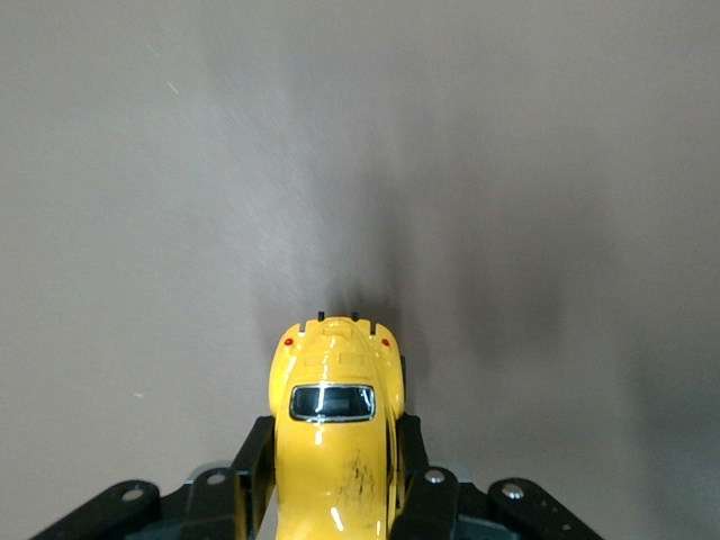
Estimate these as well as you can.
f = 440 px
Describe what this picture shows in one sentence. A black gripper holds a small yellow toy car between its jaws above a plain grey surface.
How far from the camera would you say pixel (x=556, y=122) is? ~0.188 meters
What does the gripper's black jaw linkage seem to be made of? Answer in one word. Plastic
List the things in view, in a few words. Yellow toy car, black gripper, grey surface
Estimate the camera's range to the spot at (x=360, y=158). ~0.190 meters
Give me the difference in range between pixel (x=205, y=23) and pixel (x=374, y=369), the first being farther. ~0.048 meters
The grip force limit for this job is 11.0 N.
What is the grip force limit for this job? 11.0 N
depth from camera for pixel (x=513, y=214) ~0.192 meters
